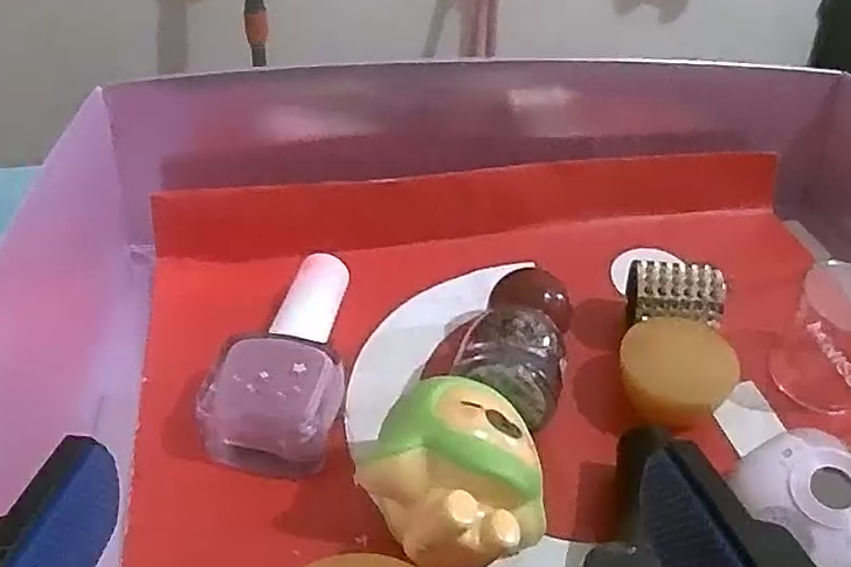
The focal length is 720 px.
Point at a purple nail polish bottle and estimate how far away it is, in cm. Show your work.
Position in the image: (267, 403)
Edge pixels: (226, 343), (345, 381)
Size in the image = √((345 − 226)² + (381 − 343)²) = 125 px
True size ≈ 3.4 cm
Distance from the camera = focal length × true size / size in the image = 720 × 3.4 / 125 = 19.6 cm
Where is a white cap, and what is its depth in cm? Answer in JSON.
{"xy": [312, 303], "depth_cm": 21.8}
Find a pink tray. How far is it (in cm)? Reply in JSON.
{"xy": [40, 355], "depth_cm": 16.4}
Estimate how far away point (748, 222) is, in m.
0.277
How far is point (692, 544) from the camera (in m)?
0.088
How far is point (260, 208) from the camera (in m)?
0.252
